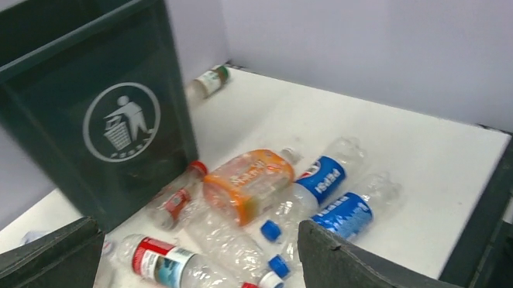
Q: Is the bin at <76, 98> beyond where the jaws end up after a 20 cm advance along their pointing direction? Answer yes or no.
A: yes
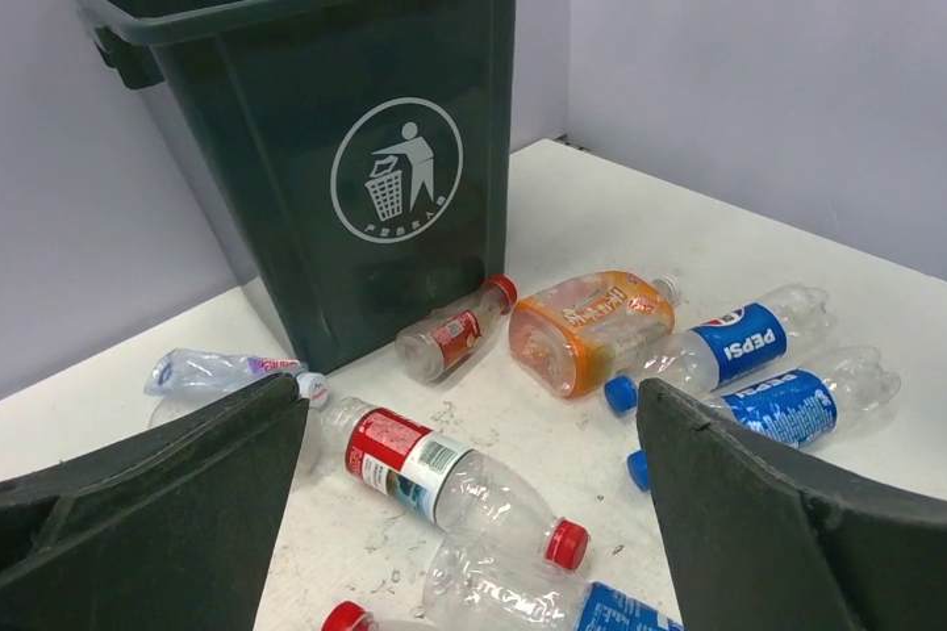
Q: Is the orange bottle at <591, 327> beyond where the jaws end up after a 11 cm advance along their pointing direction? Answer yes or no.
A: yes
